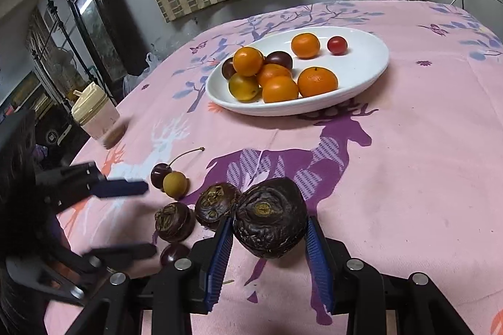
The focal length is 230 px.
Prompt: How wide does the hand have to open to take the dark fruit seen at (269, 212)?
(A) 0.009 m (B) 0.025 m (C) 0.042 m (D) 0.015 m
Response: (C) 0.042 m

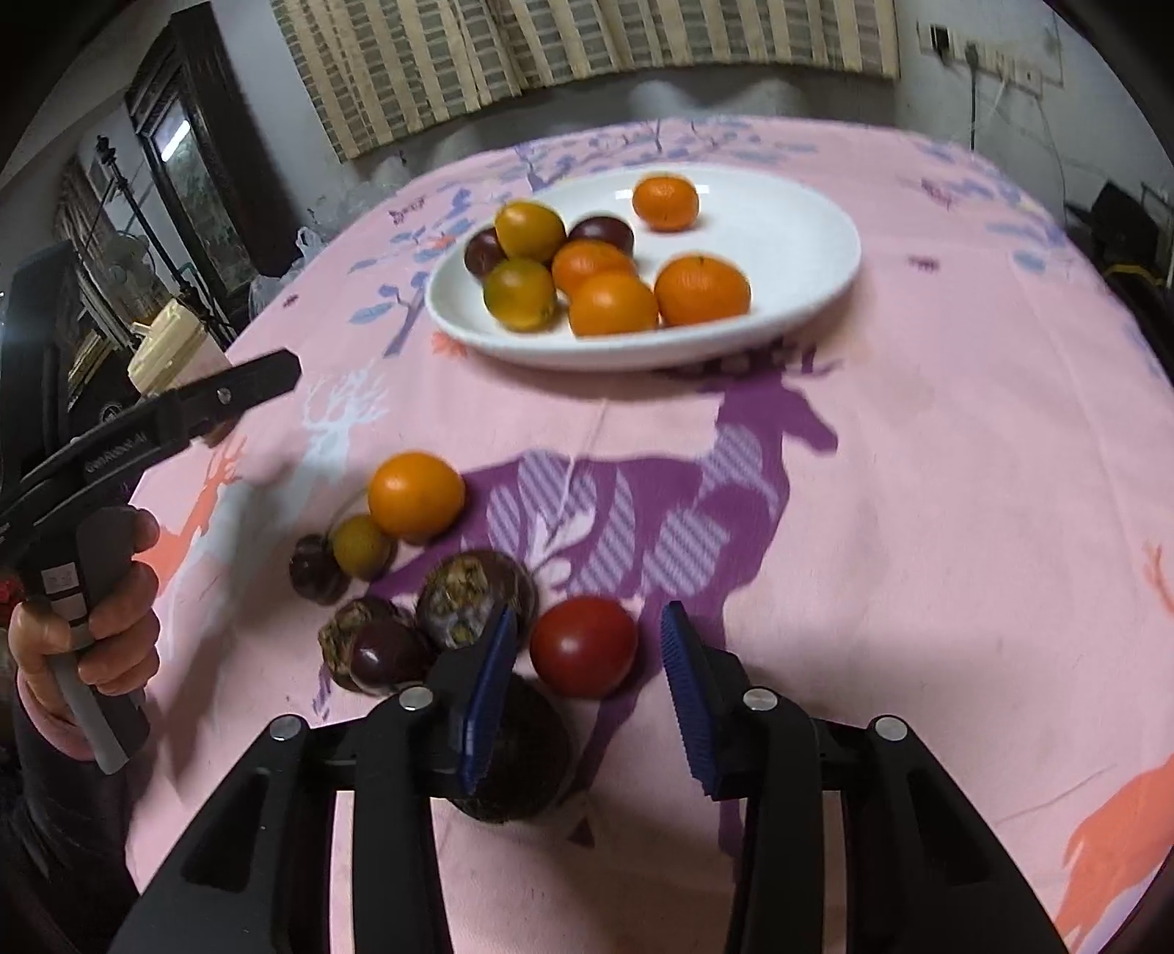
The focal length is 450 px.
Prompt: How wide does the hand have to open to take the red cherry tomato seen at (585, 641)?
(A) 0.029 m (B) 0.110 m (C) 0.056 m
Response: (A) 0.029 m

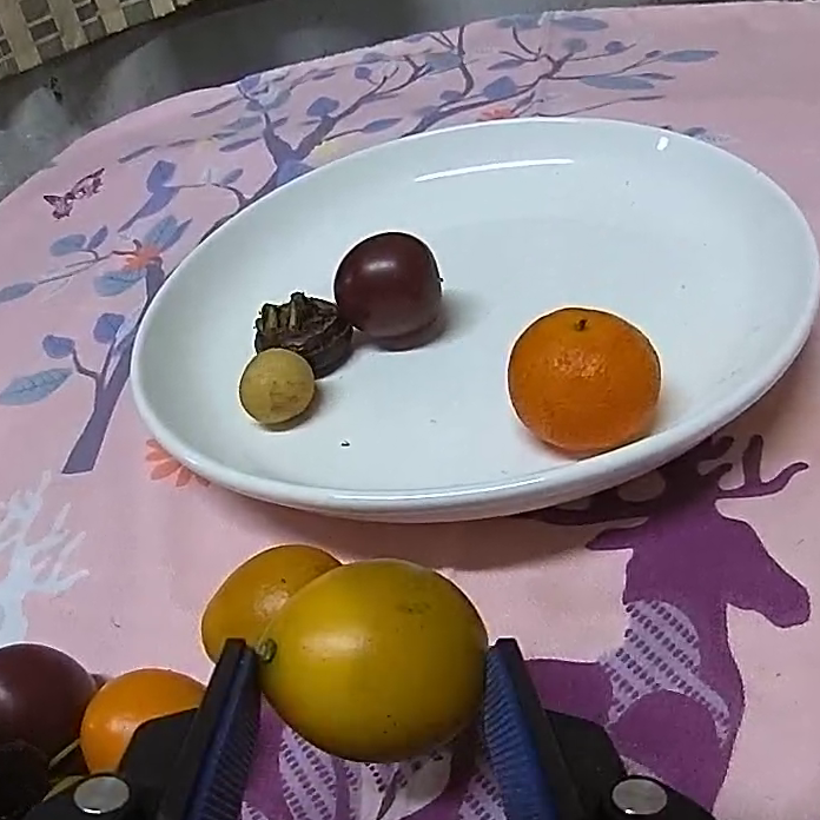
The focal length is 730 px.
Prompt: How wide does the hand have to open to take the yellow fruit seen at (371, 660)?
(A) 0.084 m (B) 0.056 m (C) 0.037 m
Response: (C) 0.037 m

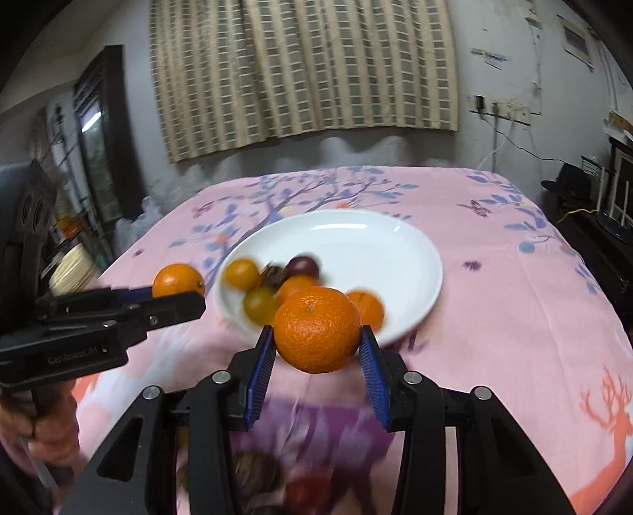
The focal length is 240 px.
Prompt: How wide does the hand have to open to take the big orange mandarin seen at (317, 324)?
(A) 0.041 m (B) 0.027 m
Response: (A) 0.041 m

